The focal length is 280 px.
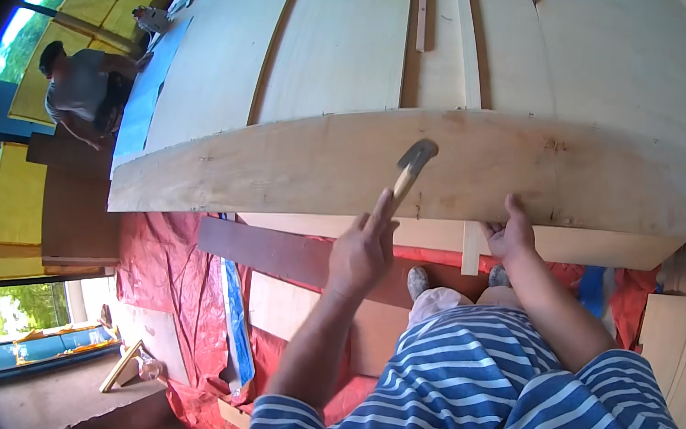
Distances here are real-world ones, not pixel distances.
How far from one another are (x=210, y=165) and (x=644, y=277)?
2.028m

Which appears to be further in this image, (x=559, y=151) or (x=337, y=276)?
(x=559, y=151)

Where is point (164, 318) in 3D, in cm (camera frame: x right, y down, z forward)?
(-166.6, 88.0, 205.5)

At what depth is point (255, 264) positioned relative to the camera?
1696 mm

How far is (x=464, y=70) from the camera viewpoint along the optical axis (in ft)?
1.812

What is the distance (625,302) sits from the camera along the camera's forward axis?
2.703 feet

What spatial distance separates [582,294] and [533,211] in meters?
1.062

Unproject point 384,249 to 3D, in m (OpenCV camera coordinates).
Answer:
(0.059, 0.050, 0.395)

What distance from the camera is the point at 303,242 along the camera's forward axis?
1556mm

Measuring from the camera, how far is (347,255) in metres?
0.388

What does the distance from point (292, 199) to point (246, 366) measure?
159.0 cm

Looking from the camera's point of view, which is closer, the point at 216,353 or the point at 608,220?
the point at 608,220

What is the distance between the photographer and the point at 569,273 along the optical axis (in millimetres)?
993

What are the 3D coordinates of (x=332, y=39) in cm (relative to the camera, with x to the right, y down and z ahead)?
(-4.9, -49.9, 69.3)

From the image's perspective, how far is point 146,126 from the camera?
1014 millimetres

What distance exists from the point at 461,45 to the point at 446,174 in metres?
0.360

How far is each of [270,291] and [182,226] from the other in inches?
38.06

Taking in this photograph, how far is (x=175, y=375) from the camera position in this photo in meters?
2.102

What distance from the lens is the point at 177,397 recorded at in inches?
79.63

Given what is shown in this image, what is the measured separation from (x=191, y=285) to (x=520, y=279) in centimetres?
216.6

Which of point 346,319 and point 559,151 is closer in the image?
point 346,319
